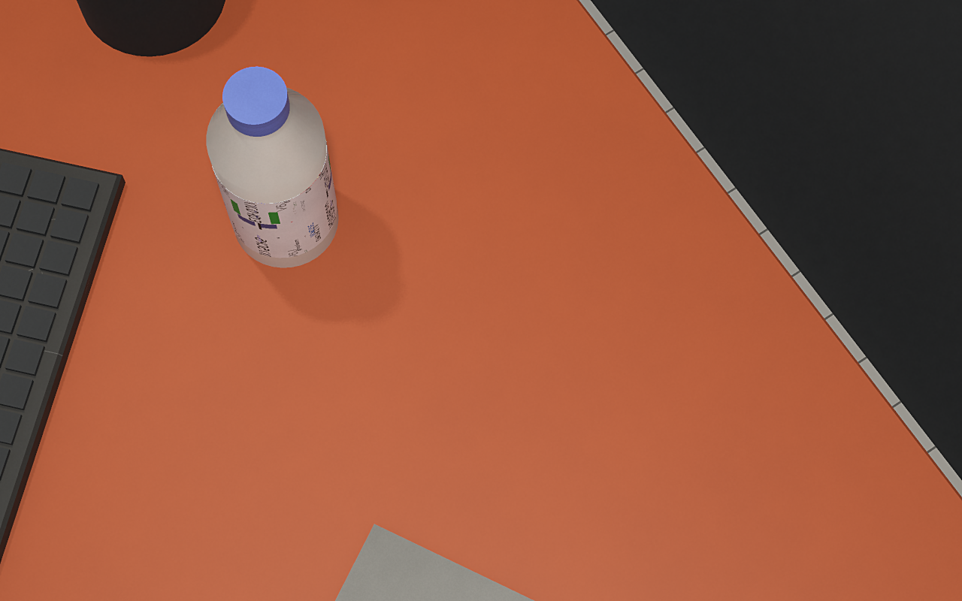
- How far off is the bottle seen at (273, 169) from whoever took this picture?
(1) 798 mm
(2) 476 mm
- (1) 798 mm
- What is the depth value of the spot at pixel (251, 181)?
(1) 803 mm
(2) 1705 mm
(3) 378 mm
(4) 178 mm
- (1) 803 mm
- Are the camera and the spot at pixel (67, 342) separated by more than 460 mm?
(1) No
(2) Yes
- (2) Yes
- what depth is the spot at pixel (216, 140) at
(1) 1189 mm
(2) 803 mm
(3) 543 mm
(4) 366 mm
- (2) 803 mm
- Say whether the spot at pixel (335, 8) is located less than 2000 mm from the camera that shot this.
(1) Yes
(2) No
- (1) Yes
